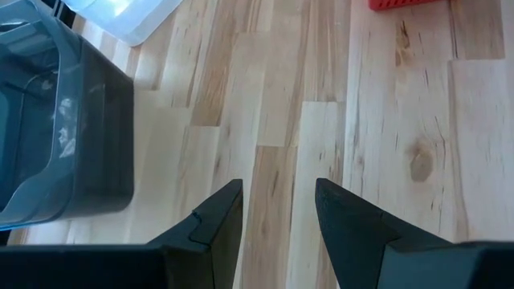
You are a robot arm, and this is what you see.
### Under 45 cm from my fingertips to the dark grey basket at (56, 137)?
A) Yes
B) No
A

